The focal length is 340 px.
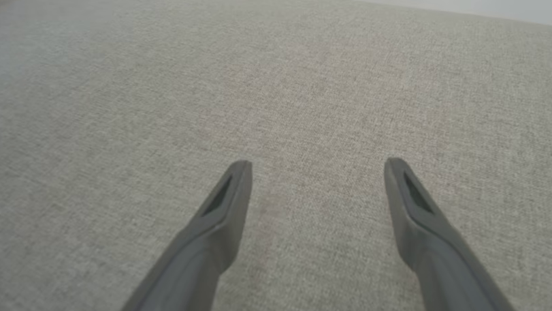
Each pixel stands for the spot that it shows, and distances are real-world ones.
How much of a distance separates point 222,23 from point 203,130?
0.121 meters

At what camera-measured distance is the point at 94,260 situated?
0.117 metres

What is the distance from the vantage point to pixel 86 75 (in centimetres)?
20.3

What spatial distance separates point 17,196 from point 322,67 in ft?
0.487

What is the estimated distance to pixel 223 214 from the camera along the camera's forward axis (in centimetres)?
8.7

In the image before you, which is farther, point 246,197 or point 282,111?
point 282,111

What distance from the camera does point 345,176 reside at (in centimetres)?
12.4

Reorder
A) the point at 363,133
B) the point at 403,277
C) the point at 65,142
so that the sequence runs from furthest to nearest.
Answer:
the point at 65,142
the point at 363,133
the point at 403,277

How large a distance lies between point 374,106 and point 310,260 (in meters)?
0.084

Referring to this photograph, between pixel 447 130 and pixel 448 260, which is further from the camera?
pixel 447 130

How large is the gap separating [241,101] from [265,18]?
11.1 centimetres

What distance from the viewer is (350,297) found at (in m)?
0.093

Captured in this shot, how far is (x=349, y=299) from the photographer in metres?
0.093

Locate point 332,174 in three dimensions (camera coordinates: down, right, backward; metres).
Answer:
(0.007, 0.022, -0.126)

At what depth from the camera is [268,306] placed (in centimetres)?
9.6

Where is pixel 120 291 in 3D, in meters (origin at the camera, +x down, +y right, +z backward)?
(0.041, -0.047, -0.108)

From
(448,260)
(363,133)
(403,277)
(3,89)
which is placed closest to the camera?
(448,260)

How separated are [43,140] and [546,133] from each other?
0.225 meters

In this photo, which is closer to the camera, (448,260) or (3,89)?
(448,260)

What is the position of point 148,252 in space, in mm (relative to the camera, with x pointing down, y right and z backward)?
(32, -41, -115)

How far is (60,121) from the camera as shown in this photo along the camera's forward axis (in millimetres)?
174

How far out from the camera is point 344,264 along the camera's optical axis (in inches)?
3.95
